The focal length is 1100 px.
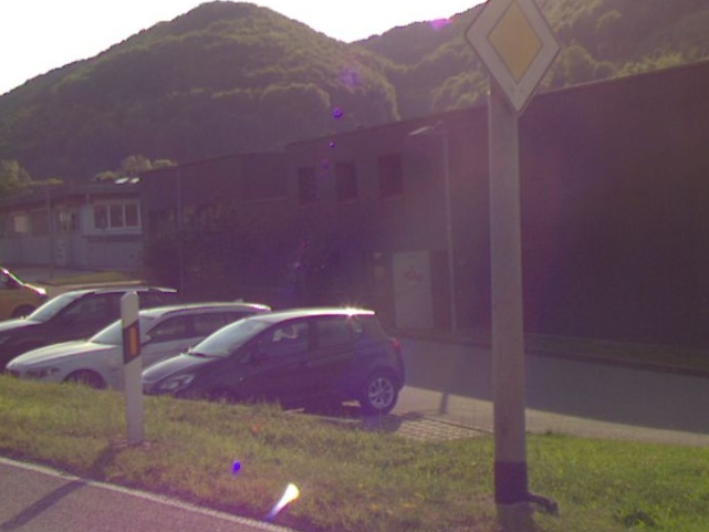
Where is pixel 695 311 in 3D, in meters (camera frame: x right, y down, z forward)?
(6.90, 0.88, 22.90)

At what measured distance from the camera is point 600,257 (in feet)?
82.3

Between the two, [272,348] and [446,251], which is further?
[446,251]

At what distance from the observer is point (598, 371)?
20417mm

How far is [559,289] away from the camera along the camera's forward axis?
26368 millimetres

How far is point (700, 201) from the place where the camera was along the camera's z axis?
22543 millimetres

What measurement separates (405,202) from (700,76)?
10.9m

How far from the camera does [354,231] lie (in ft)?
112

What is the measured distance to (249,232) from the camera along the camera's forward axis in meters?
37.1

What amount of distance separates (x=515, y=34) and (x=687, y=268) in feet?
59.2

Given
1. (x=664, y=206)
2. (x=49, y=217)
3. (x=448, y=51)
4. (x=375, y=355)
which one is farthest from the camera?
(x=49, y=217)

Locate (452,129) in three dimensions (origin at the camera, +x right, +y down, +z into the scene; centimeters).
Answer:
(263, -358, 2985)

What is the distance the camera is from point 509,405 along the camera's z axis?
1663cm

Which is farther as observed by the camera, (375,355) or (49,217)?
(49,217)

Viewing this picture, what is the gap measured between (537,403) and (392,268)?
13.6 m

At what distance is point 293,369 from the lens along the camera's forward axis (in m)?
14.9

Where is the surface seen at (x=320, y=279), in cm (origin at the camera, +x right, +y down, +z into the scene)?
(-104, 38, 3335)

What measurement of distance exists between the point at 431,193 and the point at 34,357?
51.6 feet

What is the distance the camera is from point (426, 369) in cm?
2125

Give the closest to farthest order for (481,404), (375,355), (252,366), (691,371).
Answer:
(252,366) < (375,355) < (481,404) < (691,371)

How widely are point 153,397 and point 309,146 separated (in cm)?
2233

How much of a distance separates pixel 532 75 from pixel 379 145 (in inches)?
1041
